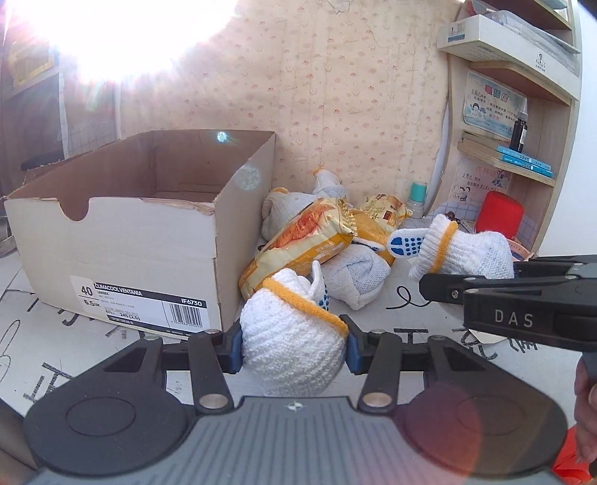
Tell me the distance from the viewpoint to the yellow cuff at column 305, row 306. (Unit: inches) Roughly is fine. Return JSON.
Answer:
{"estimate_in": 4}
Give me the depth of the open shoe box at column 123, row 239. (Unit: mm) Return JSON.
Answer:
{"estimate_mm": 156}
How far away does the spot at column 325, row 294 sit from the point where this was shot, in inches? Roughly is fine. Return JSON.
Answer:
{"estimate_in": 5}
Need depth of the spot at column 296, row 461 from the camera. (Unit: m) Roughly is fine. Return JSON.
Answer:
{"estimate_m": 0.04}
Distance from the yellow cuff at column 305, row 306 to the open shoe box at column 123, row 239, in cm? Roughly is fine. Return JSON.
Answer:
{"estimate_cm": 13}
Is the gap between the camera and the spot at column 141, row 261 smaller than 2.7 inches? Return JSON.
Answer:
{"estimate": false}
